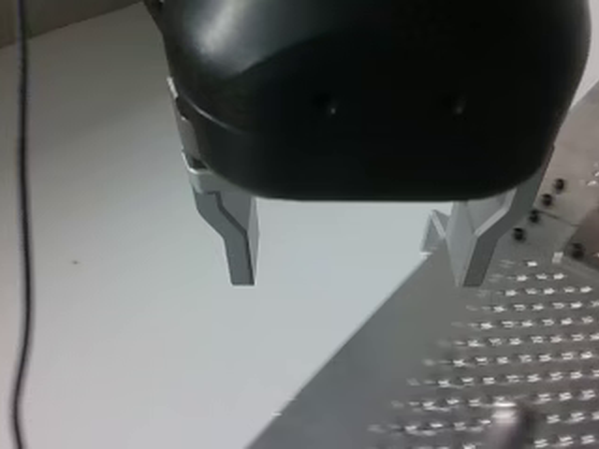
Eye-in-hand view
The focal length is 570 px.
the spot at (109, 171) range from camera ... 1.6 m
the spot at (128, 64)/the spot at (81, 260) farther from lens ... the spot at (128, 64)
the spot at (98, 246) depth from viewpoint ... 1.4 m
